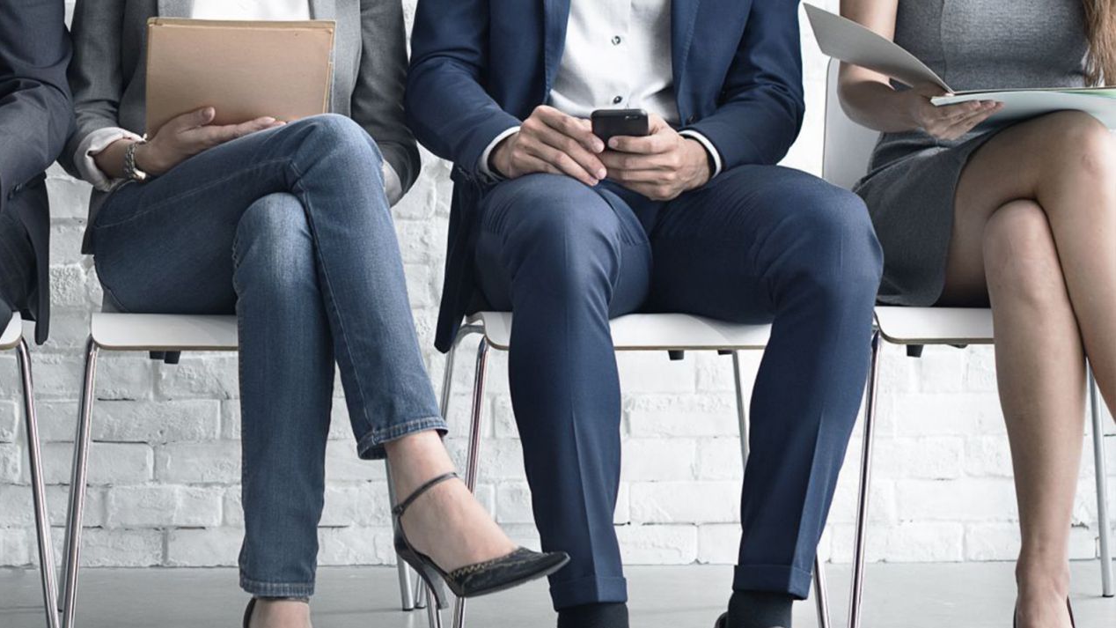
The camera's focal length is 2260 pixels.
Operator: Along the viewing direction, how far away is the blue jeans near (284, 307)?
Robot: 9.1 feet
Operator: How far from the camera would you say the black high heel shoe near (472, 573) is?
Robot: 8.7 feet
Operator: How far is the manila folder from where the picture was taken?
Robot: 9.5 feet
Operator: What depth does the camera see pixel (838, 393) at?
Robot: 9.4 feet
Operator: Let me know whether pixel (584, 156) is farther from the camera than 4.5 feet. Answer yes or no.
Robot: yes
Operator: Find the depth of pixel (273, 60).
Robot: 9.5 feet
